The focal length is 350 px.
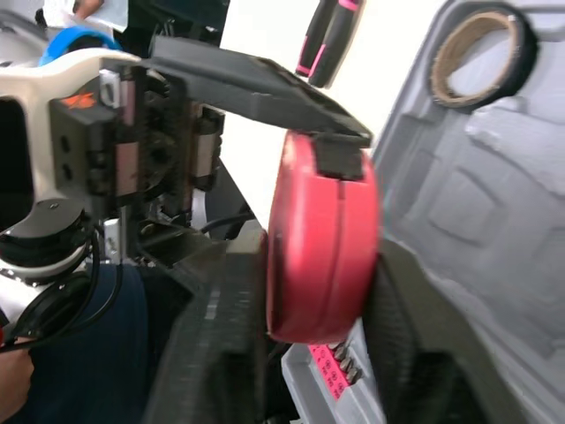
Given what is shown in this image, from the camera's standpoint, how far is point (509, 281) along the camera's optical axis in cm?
12.7

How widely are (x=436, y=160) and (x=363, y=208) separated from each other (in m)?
0.111

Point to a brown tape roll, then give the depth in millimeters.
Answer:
(481, 43), 145 millimeters

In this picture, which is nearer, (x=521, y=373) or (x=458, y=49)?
(x=521, y=373)

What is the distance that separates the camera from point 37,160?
12.0cm

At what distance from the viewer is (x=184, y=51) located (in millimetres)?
103

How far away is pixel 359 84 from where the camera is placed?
0.237 meters

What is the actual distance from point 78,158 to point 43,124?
1.8 centimetres

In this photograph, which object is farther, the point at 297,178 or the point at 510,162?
the point at 510,162

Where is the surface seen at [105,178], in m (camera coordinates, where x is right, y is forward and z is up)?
(-0.063, 0.119, 0.012)

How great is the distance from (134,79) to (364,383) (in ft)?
0.579

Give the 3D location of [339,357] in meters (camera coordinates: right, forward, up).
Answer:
(0.032, 0.201, -0.084)

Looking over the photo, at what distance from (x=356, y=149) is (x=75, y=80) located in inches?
3.86

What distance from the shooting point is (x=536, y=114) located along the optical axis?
124 mm

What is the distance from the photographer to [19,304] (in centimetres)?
26.3

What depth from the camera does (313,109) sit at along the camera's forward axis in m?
0.080

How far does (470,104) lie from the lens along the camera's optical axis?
0.472ft
